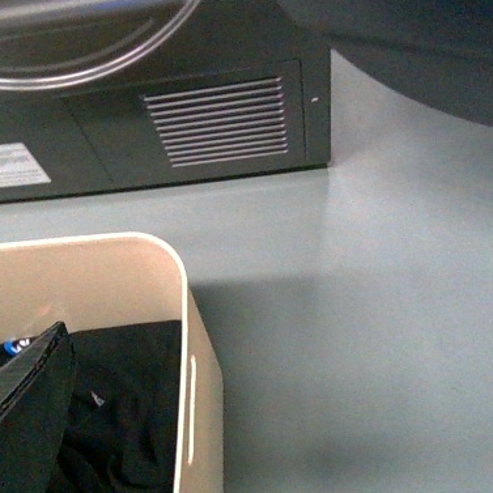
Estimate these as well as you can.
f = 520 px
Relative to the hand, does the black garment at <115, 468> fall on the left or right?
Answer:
left
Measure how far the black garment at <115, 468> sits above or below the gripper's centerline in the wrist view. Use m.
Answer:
down 0.355 meters
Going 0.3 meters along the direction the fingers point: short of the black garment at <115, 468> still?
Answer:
no
